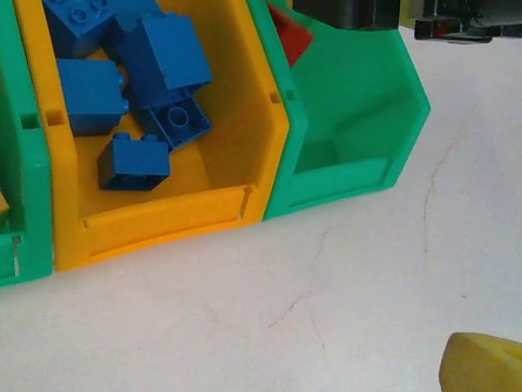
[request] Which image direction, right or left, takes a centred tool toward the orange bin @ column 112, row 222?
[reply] left
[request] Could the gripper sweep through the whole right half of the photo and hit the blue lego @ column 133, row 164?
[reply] no
